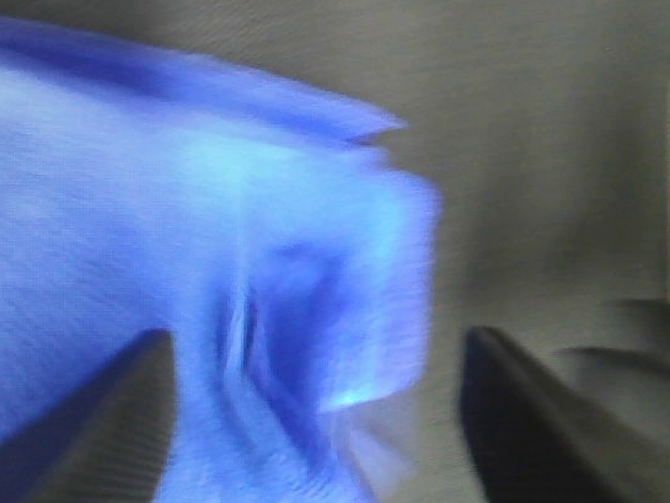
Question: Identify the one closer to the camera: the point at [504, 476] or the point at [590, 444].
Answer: point at [590, 444]

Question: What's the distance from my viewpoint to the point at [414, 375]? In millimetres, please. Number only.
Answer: 259

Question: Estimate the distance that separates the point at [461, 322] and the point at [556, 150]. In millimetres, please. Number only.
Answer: 102

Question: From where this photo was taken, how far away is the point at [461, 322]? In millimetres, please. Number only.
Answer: 276

